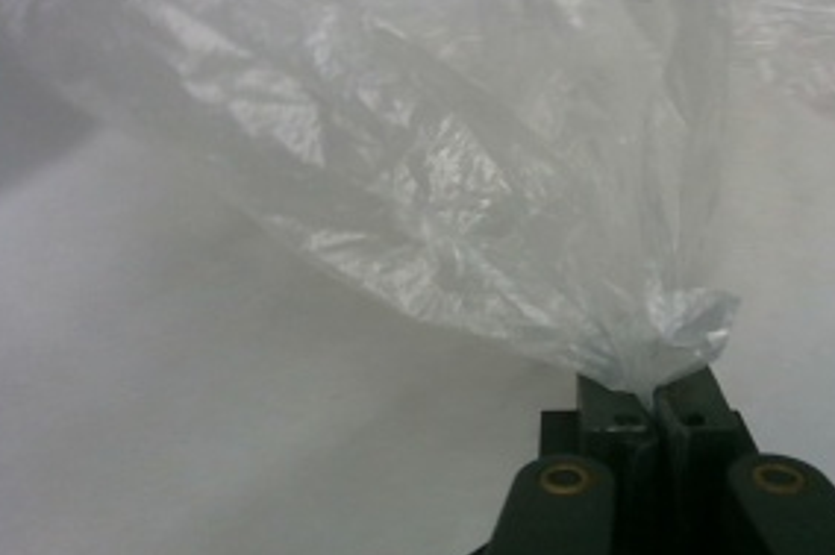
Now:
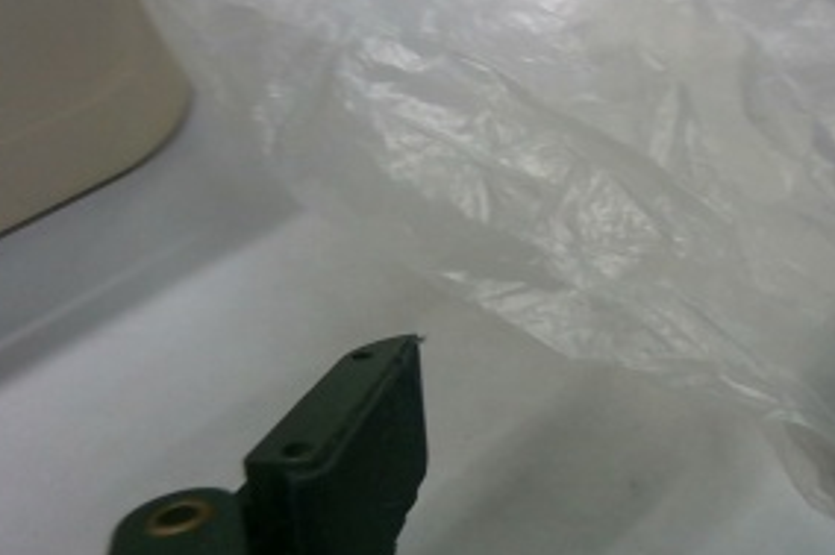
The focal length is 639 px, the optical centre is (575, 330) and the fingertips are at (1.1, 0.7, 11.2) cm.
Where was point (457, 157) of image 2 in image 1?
[283, 81]
